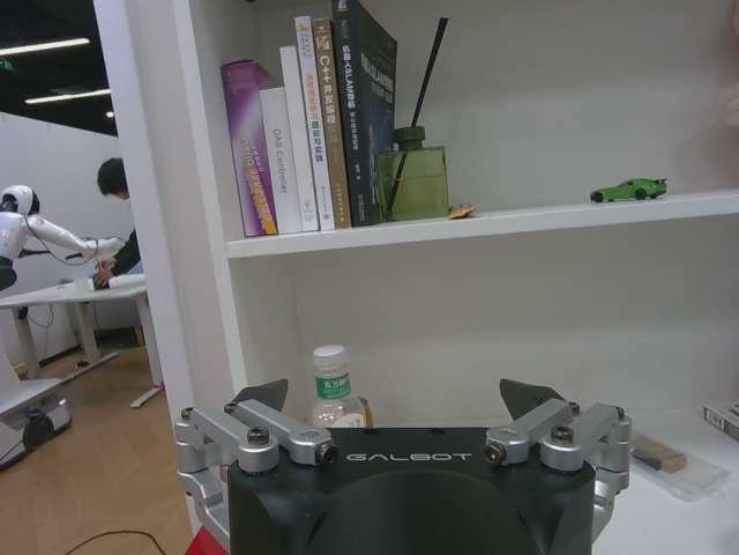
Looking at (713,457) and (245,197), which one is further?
(713,457)

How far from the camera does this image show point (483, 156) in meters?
0.683

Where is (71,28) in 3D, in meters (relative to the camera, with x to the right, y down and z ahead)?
(-3.389, -2.880, 5.102)

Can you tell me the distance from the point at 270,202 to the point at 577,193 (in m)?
0.452

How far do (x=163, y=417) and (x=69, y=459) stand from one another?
489mm

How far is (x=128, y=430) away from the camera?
254.3cm

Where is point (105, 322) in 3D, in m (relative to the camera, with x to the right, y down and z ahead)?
(-2.482, 0.362, 4.228)

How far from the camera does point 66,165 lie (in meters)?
4.117

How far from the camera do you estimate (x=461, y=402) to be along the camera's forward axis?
75.6 centimetres

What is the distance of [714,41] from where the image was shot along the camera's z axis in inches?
24.57

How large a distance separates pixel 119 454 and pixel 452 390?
220.1 centimetres

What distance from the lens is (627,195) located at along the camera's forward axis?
0.525 m

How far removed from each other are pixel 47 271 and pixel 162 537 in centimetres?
315.5

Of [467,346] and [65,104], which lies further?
[65,104]

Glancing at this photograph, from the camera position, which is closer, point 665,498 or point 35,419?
point 665,498

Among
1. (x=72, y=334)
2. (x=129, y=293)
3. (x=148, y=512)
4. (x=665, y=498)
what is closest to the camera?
(x=665, y=498)

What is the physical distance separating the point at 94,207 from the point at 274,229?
15.077ft

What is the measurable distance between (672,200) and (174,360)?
76.3 cm

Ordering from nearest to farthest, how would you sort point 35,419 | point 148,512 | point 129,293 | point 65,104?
point 148,512
point 35,419
point 129,293
point 65,104

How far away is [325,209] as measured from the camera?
0.535 metres

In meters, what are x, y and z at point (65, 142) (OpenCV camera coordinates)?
(-2.804, -1.288, 4.137)

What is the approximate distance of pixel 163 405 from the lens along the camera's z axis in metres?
2.826

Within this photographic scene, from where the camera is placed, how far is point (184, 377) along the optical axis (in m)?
0.795
